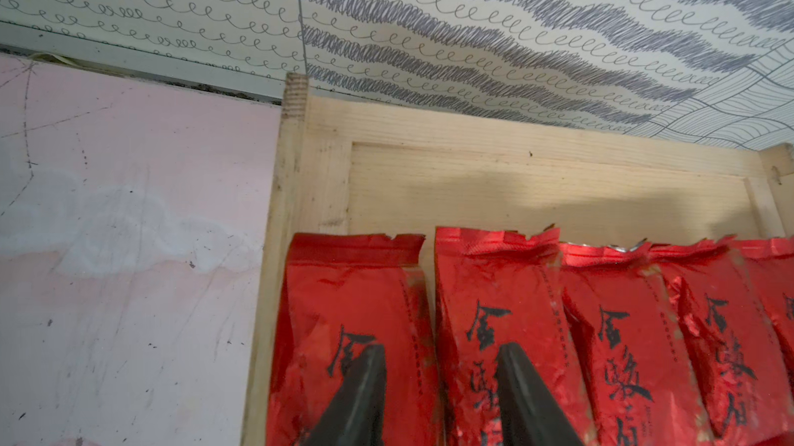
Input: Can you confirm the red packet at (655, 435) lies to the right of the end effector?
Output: Yes.
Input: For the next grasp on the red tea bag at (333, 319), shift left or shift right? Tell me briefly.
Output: Going by the photo, left.
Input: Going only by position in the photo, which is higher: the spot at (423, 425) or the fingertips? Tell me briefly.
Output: The fingertips are higher in the photo.
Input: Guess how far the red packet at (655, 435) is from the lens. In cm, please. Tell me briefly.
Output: 12.4 cm.
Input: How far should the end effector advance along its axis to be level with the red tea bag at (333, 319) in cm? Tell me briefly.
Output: Something like 1.0 cm.
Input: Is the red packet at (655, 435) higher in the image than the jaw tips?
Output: No.
